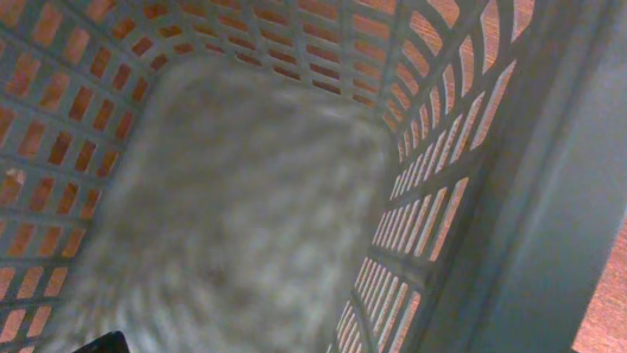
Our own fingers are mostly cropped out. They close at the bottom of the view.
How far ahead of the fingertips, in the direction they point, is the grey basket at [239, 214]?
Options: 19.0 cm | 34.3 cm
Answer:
19.0 cm
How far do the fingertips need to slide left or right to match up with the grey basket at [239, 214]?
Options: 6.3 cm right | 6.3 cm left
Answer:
6.3 cm left
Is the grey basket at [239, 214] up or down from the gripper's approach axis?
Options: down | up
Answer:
down
